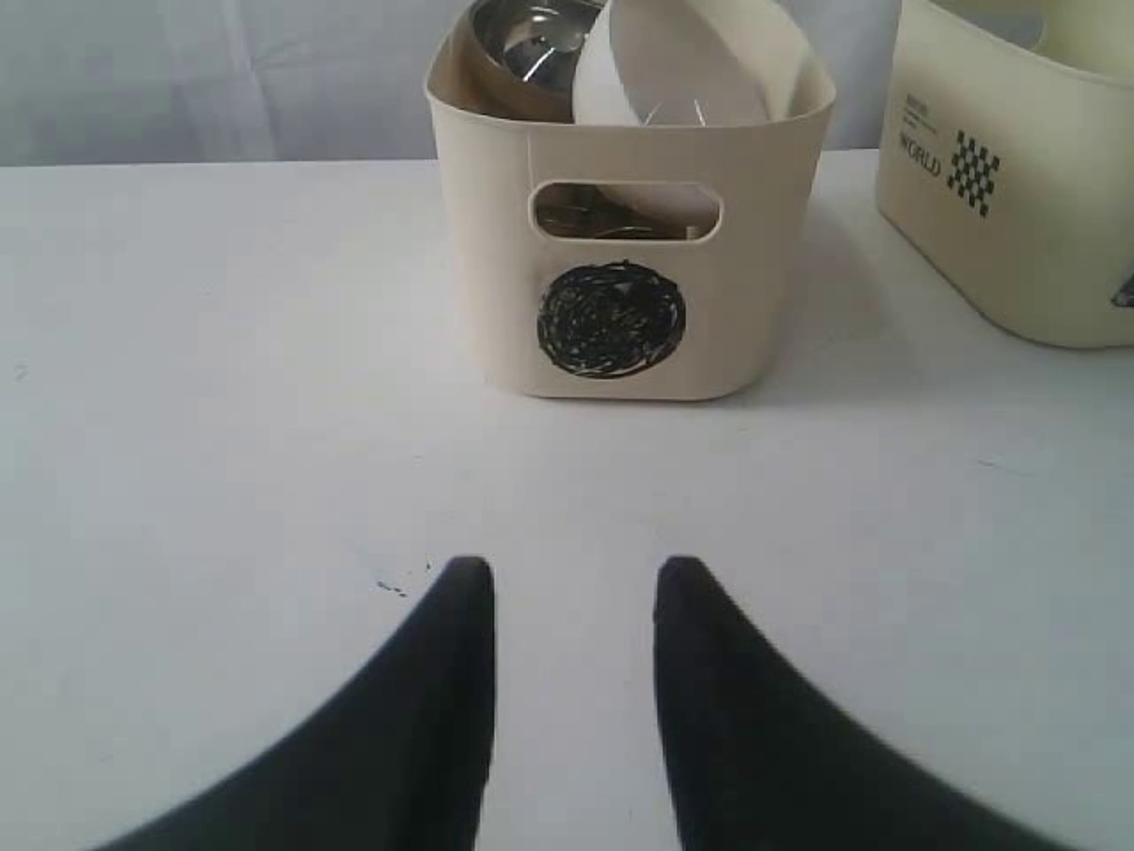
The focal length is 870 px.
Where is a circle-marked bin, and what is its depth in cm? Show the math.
Position in the image: (573, 318)
Edges: (450, 234), (810, 184)
Apparent span = sqrt((810 - 450)^2 + (234 - 184)^2) = 363 px
Real span: about 15.7 cm
Distance from the camera = focal length * real span / apparent span = 870 * 15.7 / 363 = 37.6 cm
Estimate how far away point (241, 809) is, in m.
0.064
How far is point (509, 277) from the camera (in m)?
0.382
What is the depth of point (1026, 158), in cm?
44.0
